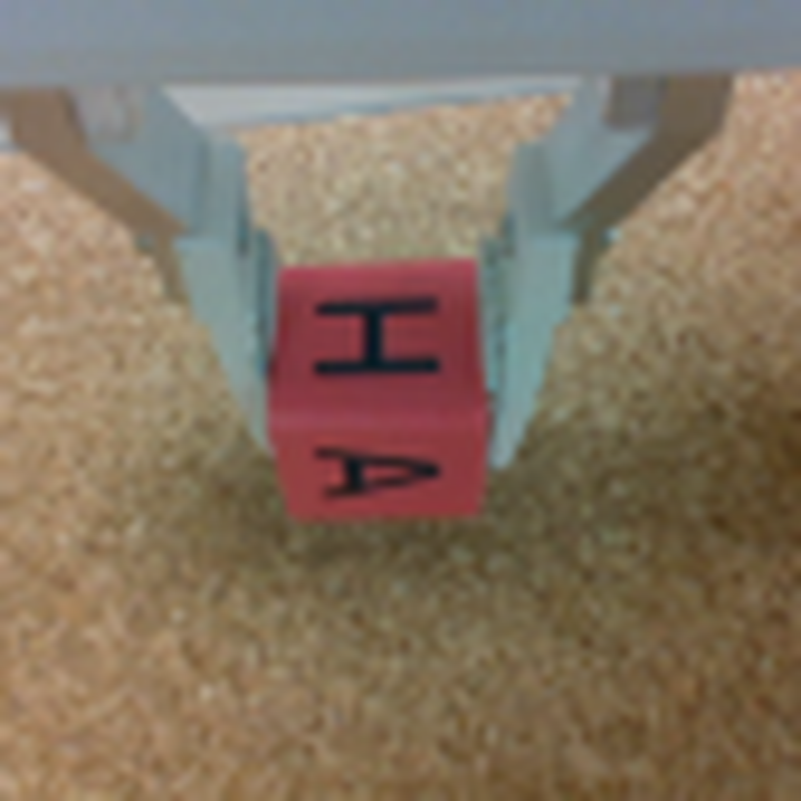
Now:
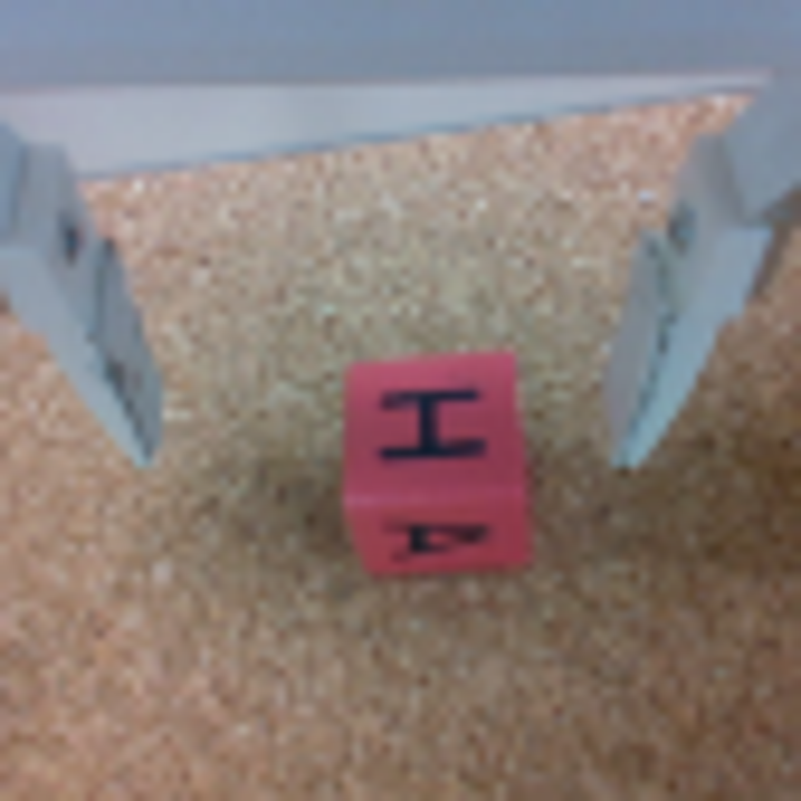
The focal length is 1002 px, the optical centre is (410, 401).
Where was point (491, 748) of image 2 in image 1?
[472, 718]
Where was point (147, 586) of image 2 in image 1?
[119, 543]
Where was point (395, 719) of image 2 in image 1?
[371, 684]
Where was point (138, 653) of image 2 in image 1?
[105, 611]
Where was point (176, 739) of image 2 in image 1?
[139, 700]
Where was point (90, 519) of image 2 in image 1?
[64, 473]
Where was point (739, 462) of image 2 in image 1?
[747, 433]
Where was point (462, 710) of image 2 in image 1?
[443, 676]
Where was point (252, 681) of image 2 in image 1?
[223, 642]
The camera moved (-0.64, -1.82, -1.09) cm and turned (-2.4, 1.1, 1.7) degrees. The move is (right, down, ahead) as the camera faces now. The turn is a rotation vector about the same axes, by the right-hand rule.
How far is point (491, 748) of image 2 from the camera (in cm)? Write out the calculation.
In image 1: (472, 718)
Lens distortion: small
Corrected for the turn = (472, 718) rotated by (2.4, -1.1, -1.7) degrees = (461, 670)
Parallax in y = 670 − 748 = -78 px
Pixels from centre = 670 − 401 = 269 px
Depth = (focal length × move down − pixels from centre × move ahead) / parallax = (1002 × (-1.82) − 269 × (-1.09)) / (-78) = (-1823.64 − (-293.21)) / (-78) = -1530.43 / (-78) = 19.6 cm
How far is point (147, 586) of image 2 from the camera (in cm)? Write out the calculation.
In image 1: (119, 543)
Lens distortion: small
Corrected for the turn = (119, 543) rotated by (2.4, -1.1, -1.7) degrees = (103, 510)
Parallax in y = 510 − 586 = -76 px
Pixels from centre = 510 − 401 = 109 px
Depth = (focal length × move down − pixels from centre × move ahead) / parallax = (1002 × (-1.82) − 109 × (-1.09)) / (-76) = (-1823.64 − (-118.81)) / (-76) = -1704.83 / (-76) = 22.4 cm
